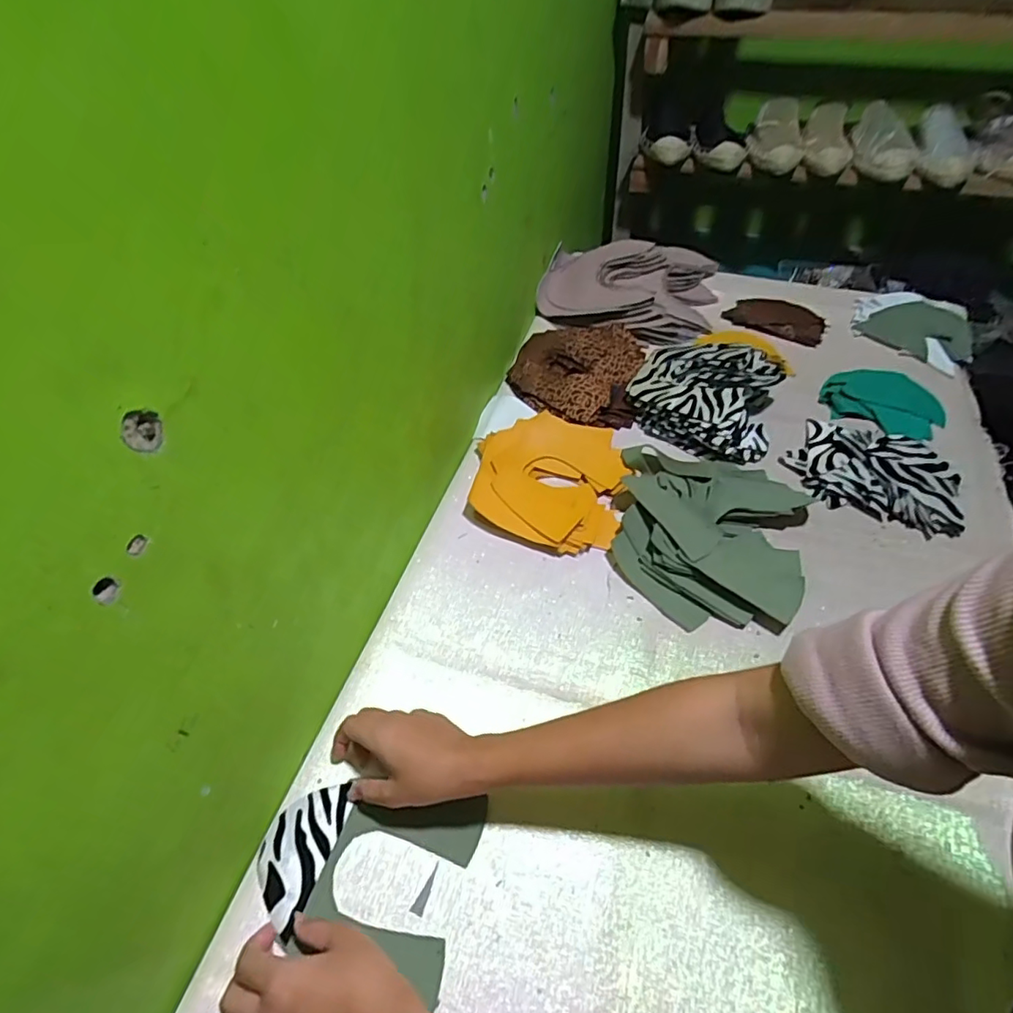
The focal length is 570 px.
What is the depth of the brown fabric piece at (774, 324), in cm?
87.3
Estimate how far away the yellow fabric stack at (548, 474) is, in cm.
67.9
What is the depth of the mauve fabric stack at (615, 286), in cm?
87.7
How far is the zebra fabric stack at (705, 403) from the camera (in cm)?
72.9
